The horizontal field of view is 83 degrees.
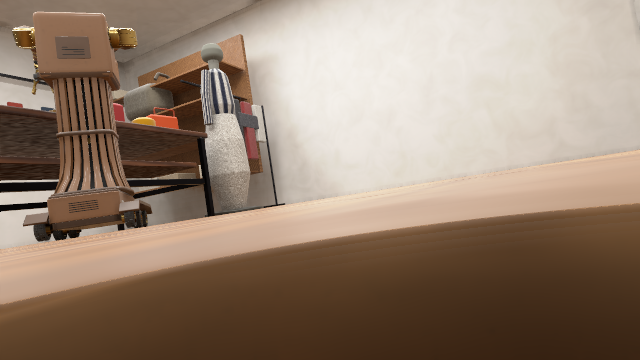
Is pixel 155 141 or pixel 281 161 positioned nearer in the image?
pixel 155 141

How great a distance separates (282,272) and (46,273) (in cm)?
26.7

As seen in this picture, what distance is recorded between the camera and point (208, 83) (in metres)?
3.673

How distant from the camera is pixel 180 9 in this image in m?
6.575

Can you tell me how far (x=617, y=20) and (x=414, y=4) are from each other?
8.381ft

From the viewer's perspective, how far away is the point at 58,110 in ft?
6.010

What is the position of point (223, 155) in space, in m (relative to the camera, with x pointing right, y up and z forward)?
(-0.961, 0.244, 3.599)

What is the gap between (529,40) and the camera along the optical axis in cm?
484.9

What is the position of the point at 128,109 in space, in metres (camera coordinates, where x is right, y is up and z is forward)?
(-3.392, 1.249, 6.401)

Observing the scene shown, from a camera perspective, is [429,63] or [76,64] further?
[429,63]

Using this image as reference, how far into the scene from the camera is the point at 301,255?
35.8cm

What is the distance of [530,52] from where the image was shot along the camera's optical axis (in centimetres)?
484.7

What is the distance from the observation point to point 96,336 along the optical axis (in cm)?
18.7

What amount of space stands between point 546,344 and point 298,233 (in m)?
0.114

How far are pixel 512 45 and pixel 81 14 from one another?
5.024 metres

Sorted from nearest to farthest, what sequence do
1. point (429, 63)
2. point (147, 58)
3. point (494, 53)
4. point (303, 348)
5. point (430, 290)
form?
point (303, 348)
point (430, 290)
point (494, 53)
point (429, 63)
point (147, 58)

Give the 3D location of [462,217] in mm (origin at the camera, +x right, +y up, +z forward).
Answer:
(8, -2, 20)

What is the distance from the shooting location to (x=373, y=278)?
21.8cm

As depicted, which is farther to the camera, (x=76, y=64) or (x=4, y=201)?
(x=4, y=201)

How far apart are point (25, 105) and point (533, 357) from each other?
327.10 inches

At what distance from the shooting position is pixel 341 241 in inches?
16.51

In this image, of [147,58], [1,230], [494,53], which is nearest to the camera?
[494,53]

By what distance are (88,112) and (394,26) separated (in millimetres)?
4882
